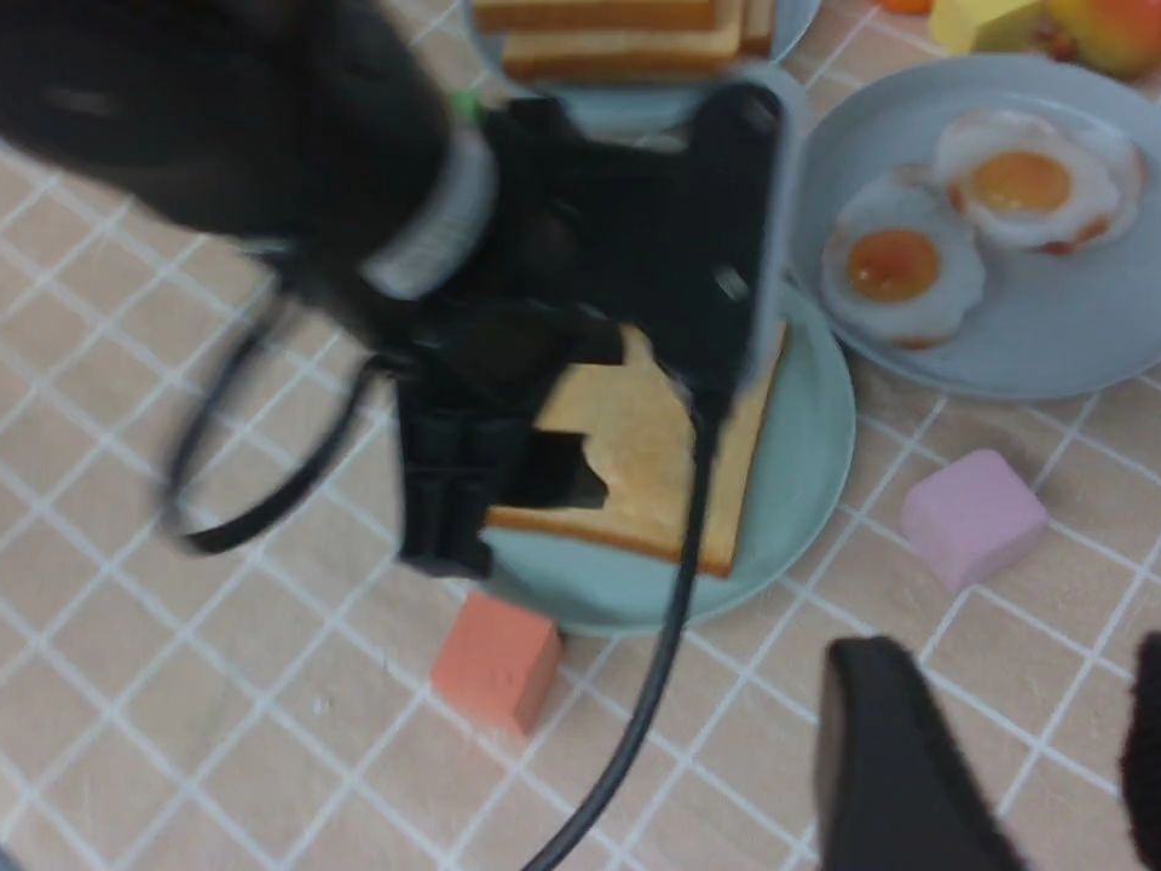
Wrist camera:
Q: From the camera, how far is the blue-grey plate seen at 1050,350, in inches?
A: 18.1in
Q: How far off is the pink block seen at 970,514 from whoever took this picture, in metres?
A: 0.398m
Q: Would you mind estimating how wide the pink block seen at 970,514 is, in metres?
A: 0.047m
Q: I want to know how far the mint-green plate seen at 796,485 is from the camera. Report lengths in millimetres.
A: 444mm
